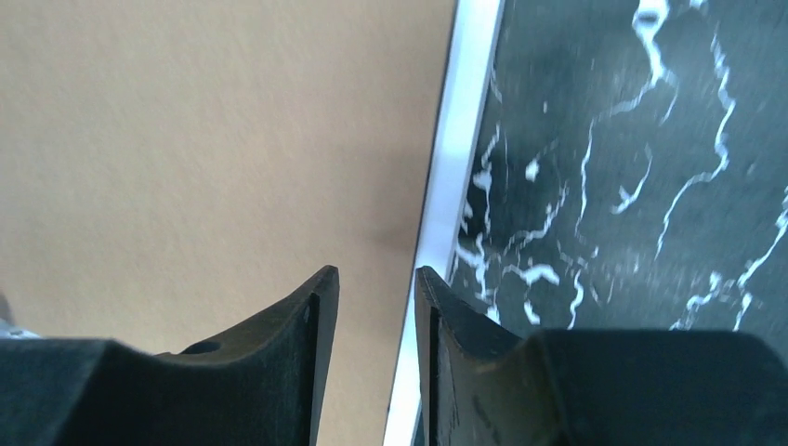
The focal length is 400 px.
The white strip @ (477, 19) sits 106 millimeters from the gripper's fingertips.
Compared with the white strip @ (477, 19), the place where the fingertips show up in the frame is lower.
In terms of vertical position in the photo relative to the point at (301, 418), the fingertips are further up.
